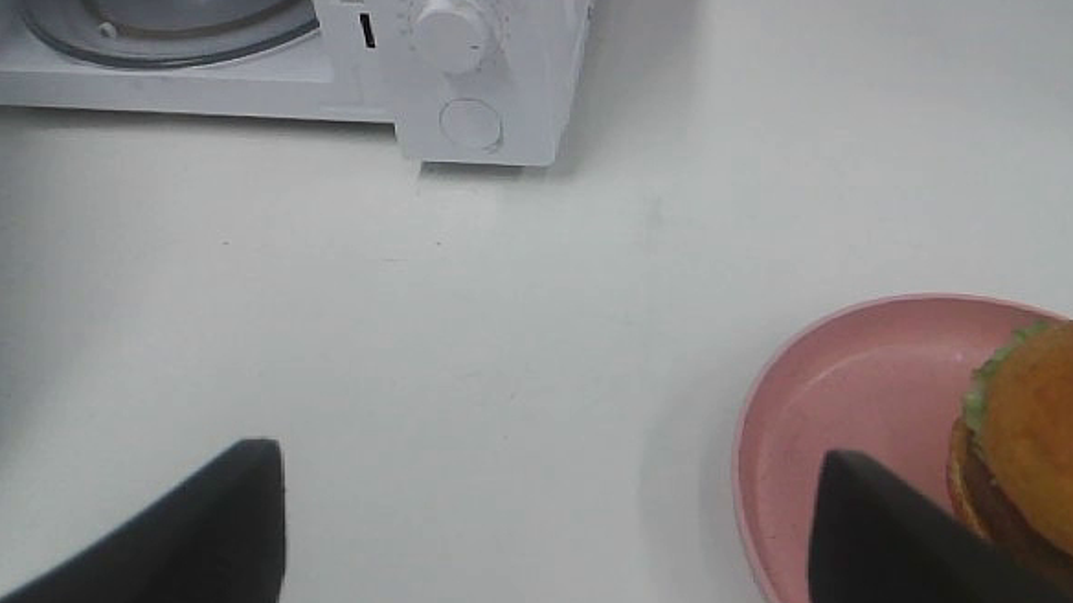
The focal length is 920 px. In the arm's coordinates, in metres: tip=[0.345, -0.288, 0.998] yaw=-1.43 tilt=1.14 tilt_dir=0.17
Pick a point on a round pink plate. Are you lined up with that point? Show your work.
Round pink plate: pixel (849, 412)
Spot straight below the gripper: below the picture
Error right in the picture ≈ 0.123 m
Error up in the picture ≈ 0.179 m
Picture right, in the arm's axes = (cos(yaw), sin(yaw)) = (cos(-1.43), sin(-1.43)) = (0.140, -0.990)
Picture up, in the arm's axes = (-sin(yaw), cos(yaw)) = (0.990, 0.140)
Move = error right · picture right + error up · picture up = 0.123 · (0.140, -0.990) + 0.179 · (0.990, 0.140) = (0.194, -0.097) m
Target = tip + move = (0.345, -0.288) + (0.194, -0.097) = (0.539, -0.385) m
Length of the move = √(0.194² + (-0.097)²) = 0.217 m
Lined up (within 0.02 m)? 0.217 ≥ 0.02, so no
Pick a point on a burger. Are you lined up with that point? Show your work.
Burger: pixel (1070, 451)
Spot straight below the gripper: below the picture
Error right in the picture ≈ 0.159 m
Error up in the picture ≈ 0.103 m
Picture right, in the arm's axes = (cos(yaw), sin(yaw)) = (cos(-1.43), sin(-1.43)) = (0.140, -0.990)
Picture up, in the arm's axes = (-sin(yaw), cos(yaw)) = (0.990, 0.140)
Move = error right · picture right + error up · picture up = 0.159 · (0.140, -0.990) + 0.103 · (0.990, 0.140) = (0.124, -0.143) m
Target = tip + move = (0.345, -0.288) + (0.124, -0.143) = (0.469, -0.431) m
Length of the move = √(0.124² + (-0.143)²) = 0.189 m
Lined up (within 0.02 m)? 0.189 ≥ 0.02, so no
